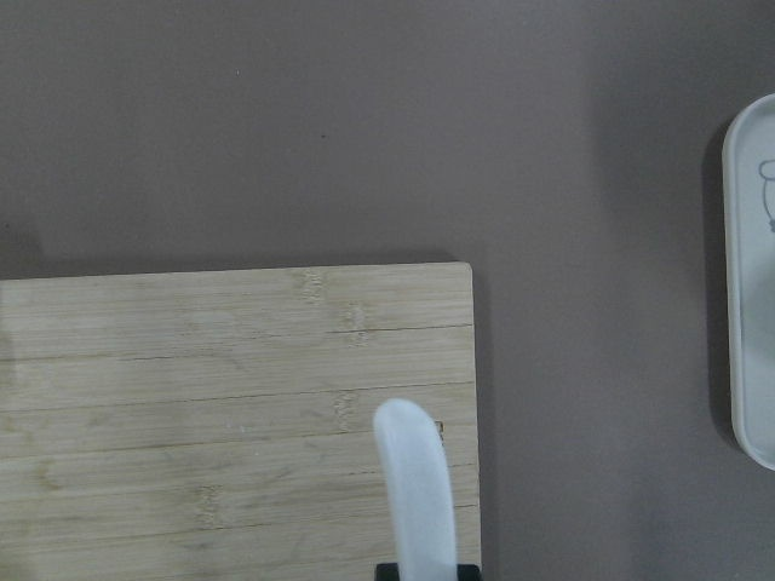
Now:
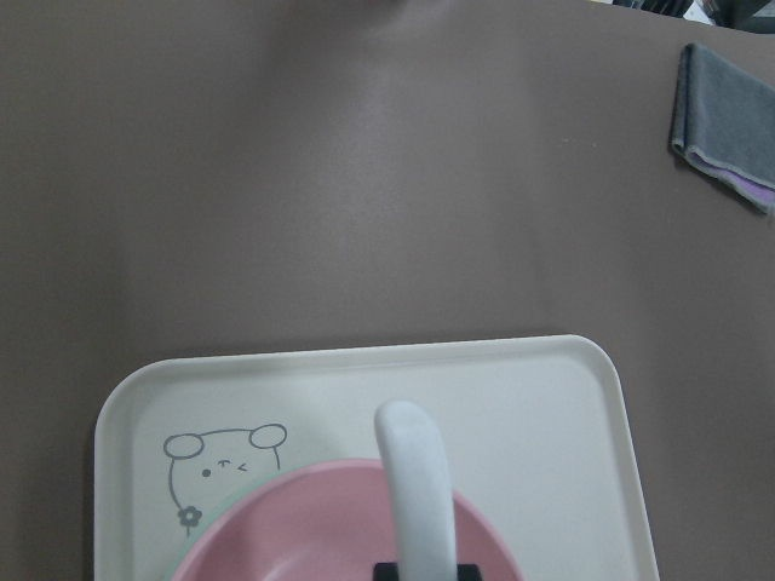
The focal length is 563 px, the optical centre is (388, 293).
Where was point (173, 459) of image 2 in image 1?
[766, 180]
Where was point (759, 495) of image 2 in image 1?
out of view
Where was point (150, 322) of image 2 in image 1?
[742, 63]
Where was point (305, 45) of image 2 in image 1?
out of view
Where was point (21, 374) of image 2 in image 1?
[657, 105]
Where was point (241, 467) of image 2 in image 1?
out of view
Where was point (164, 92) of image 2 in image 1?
out of view
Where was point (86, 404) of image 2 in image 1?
[702, 132]
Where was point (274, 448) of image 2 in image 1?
out of view
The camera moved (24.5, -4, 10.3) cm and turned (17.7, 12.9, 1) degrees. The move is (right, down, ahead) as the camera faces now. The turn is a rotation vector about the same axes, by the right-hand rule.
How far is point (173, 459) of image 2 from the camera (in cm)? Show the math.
Match in image 1: (766, 180)
Lens distortion: small
With the camera's turn undone = (766, 180) rotated by (-17.7, -12.9, -1) degrees = (599, 354)
Disparity in x = 599 - 173 = 426 px
Pixels from centre = 599 - 388 = 211 px
Depth = (focal length · move right - pixels from centre · move ahead) / disparity = (563 · 24.5 - 211 · 10.3) / 426 = (13793.5 - 2173.3) / 426 = 11620.2 / 426 = 27.3 cm
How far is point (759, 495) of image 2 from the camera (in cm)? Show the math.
Match in image 1: out of view, so can't triangulate
Depth by eye ≈ 40.2 cm
